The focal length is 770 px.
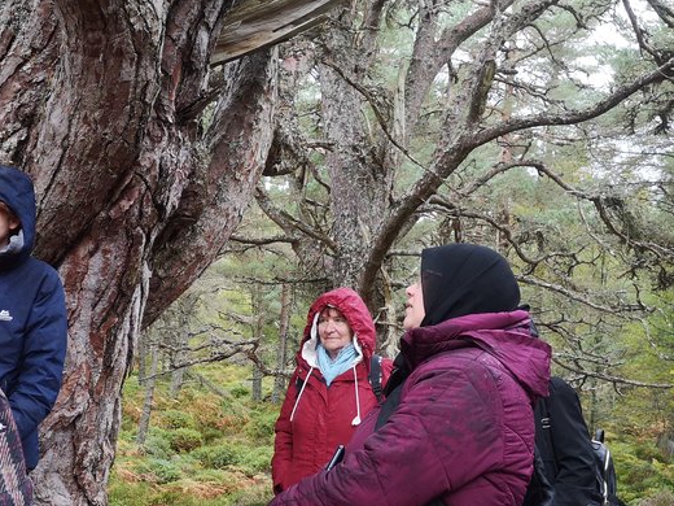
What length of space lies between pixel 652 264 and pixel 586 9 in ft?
10.5

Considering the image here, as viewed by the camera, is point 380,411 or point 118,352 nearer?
point 380,411

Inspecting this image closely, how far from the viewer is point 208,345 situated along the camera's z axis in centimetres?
771

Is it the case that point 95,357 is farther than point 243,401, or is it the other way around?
point 243,401

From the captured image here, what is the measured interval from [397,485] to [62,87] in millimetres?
1840

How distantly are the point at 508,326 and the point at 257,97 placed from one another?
8.74 ft

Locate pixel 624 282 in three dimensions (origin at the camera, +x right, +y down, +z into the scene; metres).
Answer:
(7.32, 0.82, 20.48)

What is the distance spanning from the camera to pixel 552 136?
7874 millimetres

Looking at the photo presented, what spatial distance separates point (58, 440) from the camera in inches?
140

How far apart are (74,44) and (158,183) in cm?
87

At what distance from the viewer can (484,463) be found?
2.03m

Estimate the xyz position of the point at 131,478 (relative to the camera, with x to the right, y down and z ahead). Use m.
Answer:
(-3.48, 3.80, 12.44)

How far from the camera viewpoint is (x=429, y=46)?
921 centimetres

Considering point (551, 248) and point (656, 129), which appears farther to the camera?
point (551, 248)

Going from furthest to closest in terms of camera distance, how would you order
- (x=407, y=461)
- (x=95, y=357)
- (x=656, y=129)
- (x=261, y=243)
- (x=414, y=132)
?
(x=414, y=132), (x=261, y=243), (x=656, y=129), (x=95, y=357), (x=407, y=461)

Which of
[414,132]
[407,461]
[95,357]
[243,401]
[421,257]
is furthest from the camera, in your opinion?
[243,401]

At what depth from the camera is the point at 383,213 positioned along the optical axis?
7955mm

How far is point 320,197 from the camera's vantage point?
654 inches

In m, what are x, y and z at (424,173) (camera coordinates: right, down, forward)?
(0.64, -0.58, 5.97)

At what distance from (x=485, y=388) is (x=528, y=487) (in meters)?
0.40

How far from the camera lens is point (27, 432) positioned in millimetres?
2752

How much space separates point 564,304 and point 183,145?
1065cm

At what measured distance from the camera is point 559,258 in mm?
8859
